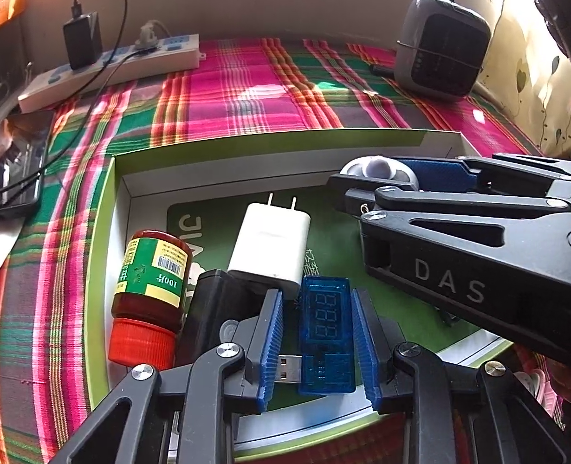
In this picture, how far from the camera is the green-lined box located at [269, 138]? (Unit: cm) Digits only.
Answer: 15.4
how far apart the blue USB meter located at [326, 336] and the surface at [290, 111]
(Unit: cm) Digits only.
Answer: 19.3
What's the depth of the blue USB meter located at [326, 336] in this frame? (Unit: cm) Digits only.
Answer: 11.0
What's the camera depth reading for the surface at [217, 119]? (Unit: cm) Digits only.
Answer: 21.5
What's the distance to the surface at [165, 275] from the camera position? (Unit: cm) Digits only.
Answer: 10.4
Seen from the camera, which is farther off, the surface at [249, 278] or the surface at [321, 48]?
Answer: surface at [321, 48]
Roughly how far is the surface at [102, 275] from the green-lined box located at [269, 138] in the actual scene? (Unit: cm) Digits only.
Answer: 11.1
